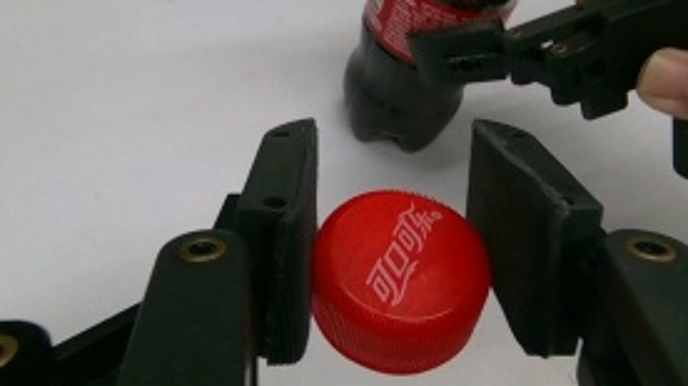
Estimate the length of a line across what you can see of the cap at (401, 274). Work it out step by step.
True span ~ 3.2 cm
Edge pixels: (401, 190), (401, 374)
Span in the image = 374 - 190 = 184 px
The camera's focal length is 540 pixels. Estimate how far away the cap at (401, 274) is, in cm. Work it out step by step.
Distance from the camera = focal length * true span / span in the image = 540 * 3.2 / 184 = 9.4 cm
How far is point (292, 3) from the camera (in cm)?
33.4
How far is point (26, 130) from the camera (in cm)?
24.0
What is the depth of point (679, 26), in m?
0.178
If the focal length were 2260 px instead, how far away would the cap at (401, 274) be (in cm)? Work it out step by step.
Distance from the camera = focal length * true span / span in the image = 2260 * 3.2 / 184 = 39.3 cm
